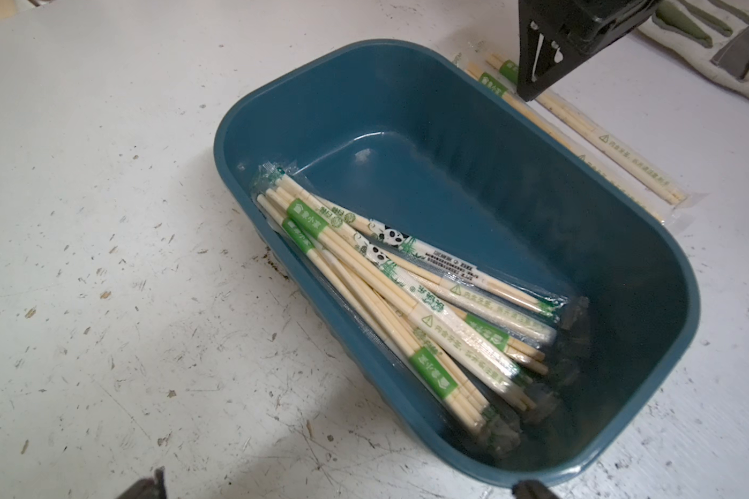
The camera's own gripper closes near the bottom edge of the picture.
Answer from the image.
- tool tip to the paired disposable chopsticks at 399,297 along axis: 13.9 centimetres
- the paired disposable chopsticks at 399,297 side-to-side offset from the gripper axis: right: 3.7 centimetres
